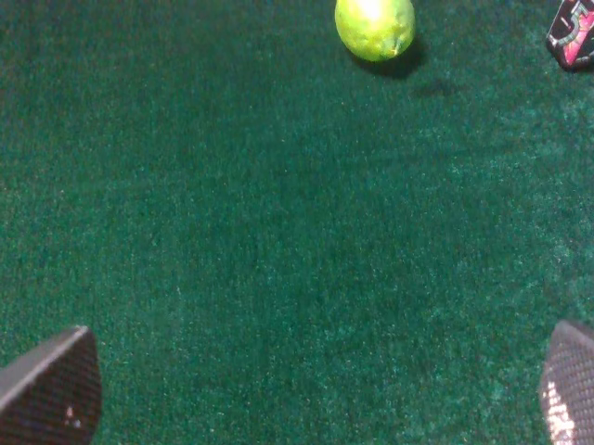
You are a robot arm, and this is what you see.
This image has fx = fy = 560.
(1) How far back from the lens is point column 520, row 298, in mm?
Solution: Depth: 390 mm.
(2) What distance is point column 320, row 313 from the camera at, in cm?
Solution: Its depth is about 38.6 cm.
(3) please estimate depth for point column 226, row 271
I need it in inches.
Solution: 15.9 in or so.
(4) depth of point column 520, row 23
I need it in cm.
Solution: 54.5 cm, roughly.
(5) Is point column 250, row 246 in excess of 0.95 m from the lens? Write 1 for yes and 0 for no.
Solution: 0
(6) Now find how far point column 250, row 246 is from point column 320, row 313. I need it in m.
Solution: I get 0.074 m.
